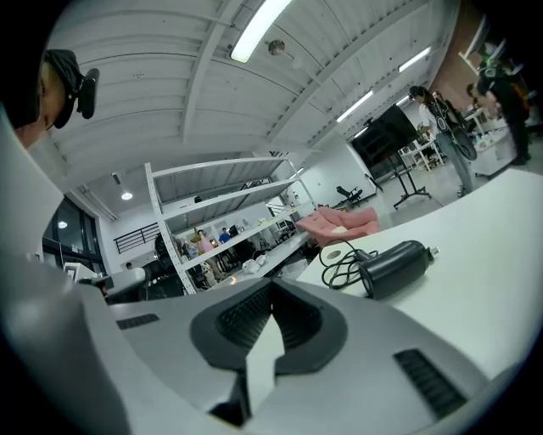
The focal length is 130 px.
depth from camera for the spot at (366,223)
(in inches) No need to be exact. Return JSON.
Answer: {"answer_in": 47}
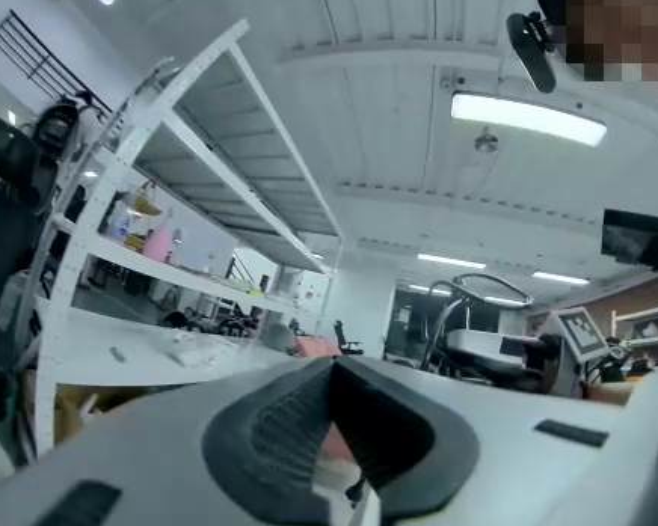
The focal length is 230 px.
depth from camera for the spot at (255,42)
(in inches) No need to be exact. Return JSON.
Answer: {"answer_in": 46}
